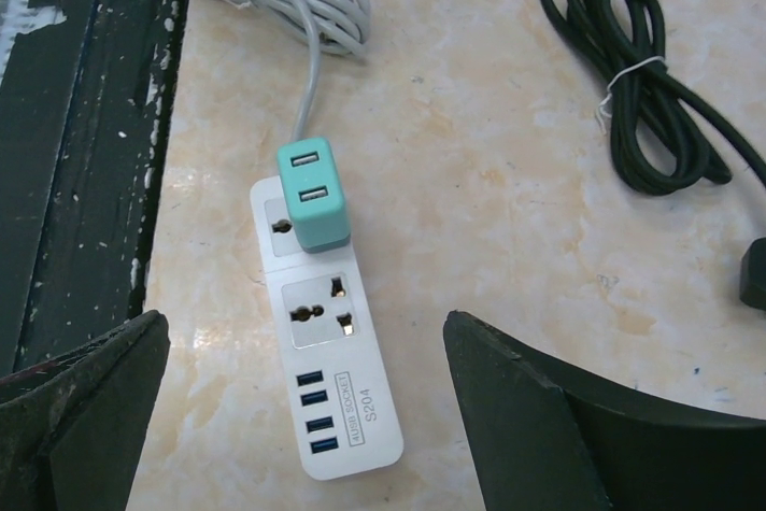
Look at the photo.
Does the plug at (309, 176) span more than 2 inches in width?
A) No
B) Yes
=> A
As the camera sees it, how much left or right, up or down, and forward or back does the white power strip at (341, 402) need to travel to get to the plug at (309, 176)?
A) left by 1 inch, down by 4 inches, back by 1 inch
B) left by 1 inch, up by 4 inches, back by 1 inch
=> B
